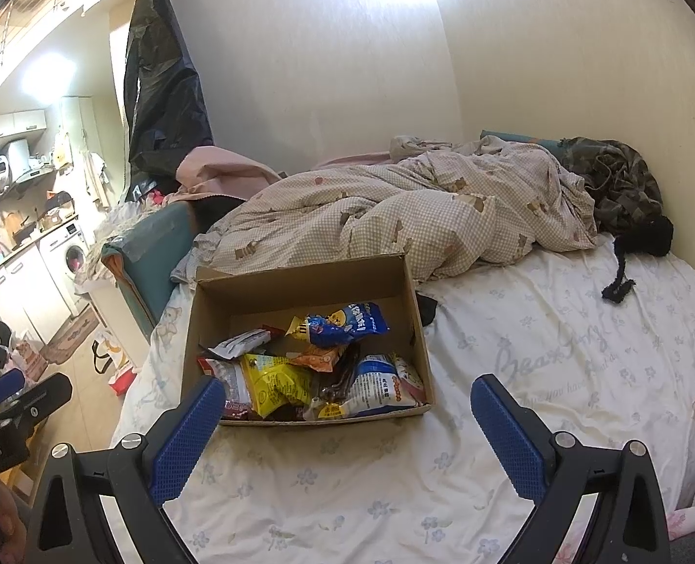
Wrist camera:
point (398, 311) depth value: 0.425 m
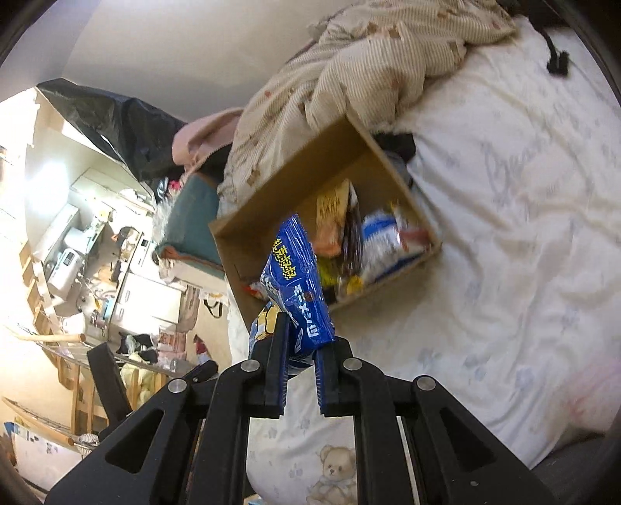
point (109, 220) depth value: 2.436 m
